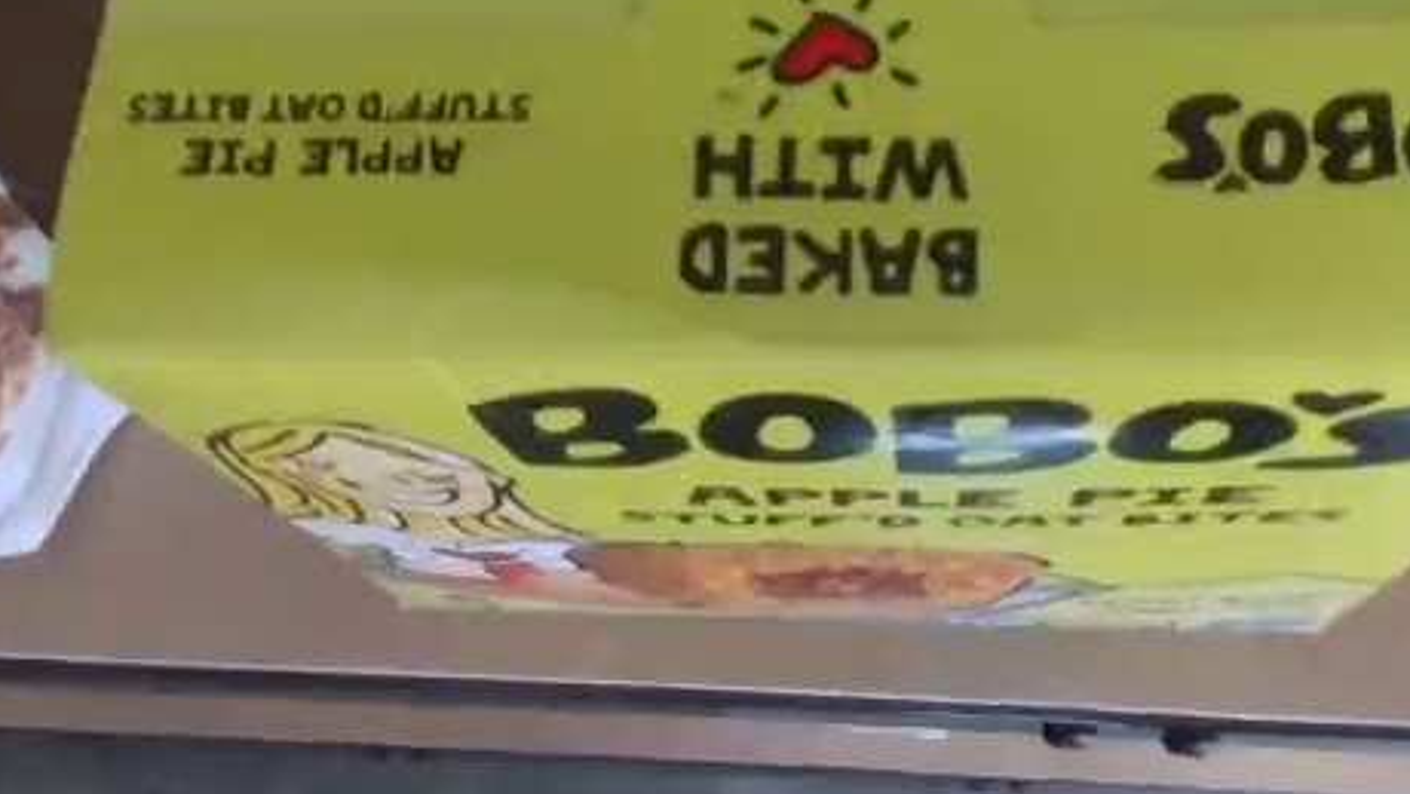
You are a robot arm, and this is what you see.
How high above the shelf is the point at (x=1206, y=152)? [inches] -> 6.0
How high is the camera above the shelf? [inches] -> 12.7
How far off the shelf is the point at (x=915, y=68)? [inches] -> 6.0
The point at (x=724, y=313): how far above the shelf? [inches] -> 6.0
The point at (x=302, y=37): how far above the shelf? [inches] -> 6.0
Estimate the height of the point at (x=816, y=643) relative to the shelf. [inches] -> 0.0
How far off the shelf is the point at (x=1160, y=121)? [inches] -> 6.0
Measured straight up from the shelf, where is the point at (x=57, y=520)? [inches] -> 0.0
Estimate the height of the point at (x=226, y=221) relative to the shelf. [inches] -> 6.1
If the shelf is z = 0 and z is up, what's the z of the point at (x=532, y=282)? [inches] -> 6.0
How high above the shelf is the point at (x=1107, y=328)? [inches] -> 6.0
